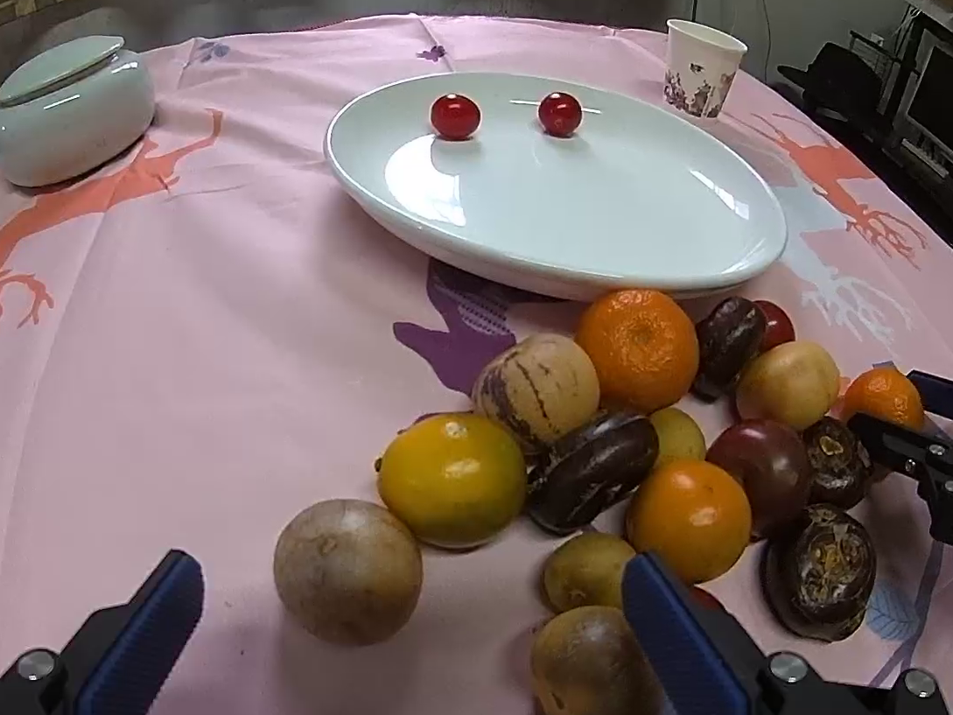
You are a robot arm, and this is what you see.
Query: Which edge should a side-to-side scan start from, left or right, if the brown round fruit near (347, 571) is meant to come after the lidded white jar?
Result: Left.
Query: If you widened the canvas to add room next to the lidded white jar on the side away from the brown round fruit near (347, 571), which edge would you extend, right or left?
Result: Left.
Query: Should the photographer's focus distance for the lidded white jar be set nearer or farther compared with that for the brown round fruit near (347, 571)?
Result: Farther.
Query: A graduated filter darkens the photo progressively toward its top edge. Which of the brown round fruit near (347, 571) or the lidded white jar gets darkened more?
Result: The lidded white jar.
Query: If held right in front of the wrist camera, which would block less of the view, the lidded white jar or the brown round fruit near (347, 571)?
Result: The brown round fruit.
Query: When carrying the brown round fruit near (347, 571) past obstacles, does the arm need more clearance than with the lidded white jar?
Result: No.
